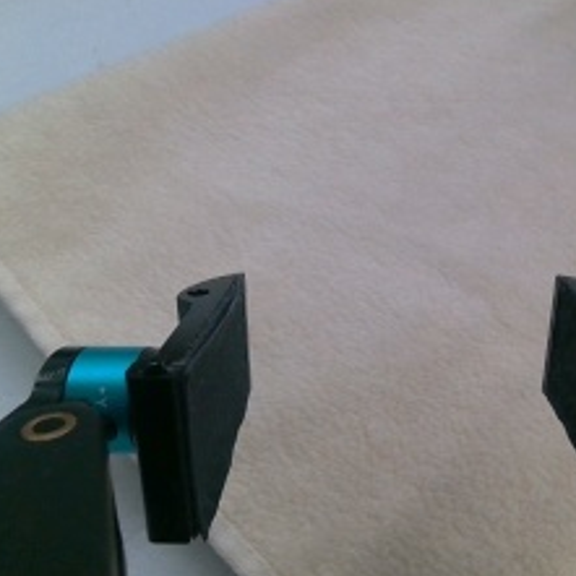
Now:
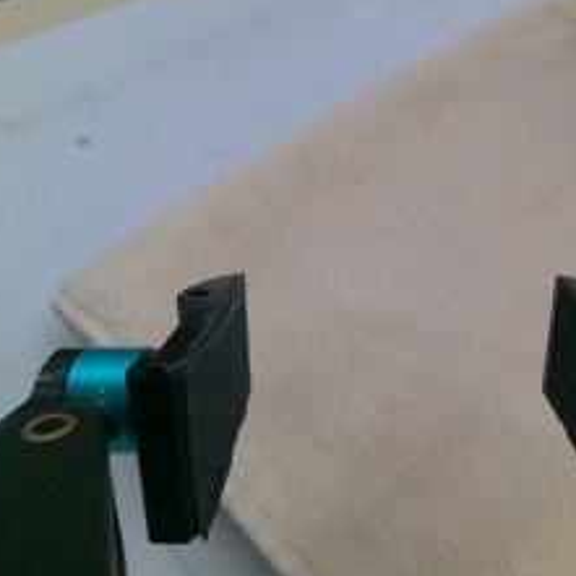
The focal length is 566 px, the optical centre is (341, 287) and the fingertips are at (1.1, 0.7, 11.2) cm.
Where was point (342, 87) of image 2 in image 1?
[241, 2]
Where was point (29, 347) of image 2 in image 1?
out of view
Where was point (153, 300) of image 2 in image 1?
[6, 176]
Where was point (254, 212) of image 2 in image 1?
[129, 103]
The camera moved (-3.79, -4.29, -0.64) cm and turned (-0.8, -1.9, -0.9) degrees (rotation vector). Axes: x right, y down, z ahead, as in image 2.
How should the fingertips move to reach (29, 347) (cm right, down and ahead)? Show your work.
Same point in image 1: out of view, so can't triangulate
Depth ≈ 19.4 cm
Right of the camera = (x - centre x) · depth / focal length = (29 - 341) · 19.4 / 566 = -10.7 cm
Down from the camera = (y - centre y) · depth / focal length = (347 - 287) · 19.4 / 566 = 2.1 cm
From the fingertips = (right, down, depth) - fingertips = (-10.7, 2.1, 19.4) - (1.1, 0.7, 11.2) = (-11.8, 1.4, 8.2) cm
Between the fingers? no
